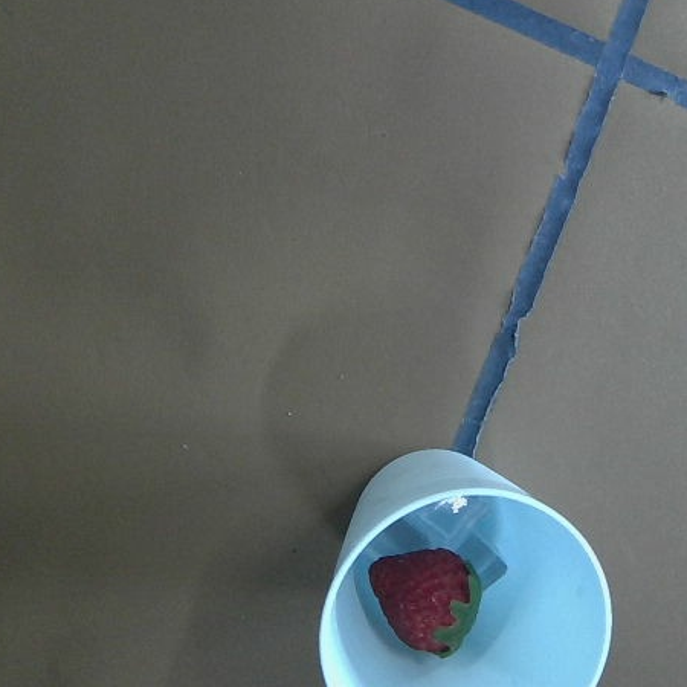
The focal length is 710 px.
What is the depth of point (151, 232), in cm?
24.4
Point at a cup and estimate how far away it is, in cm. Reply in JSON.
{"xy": [541, 634], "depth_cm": 21.9}
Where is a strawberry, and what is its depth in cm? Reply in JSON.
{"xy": [428, 591], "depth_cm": 23.5}
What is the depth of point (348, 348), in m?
0.257
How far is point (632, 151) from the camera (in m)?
0.266
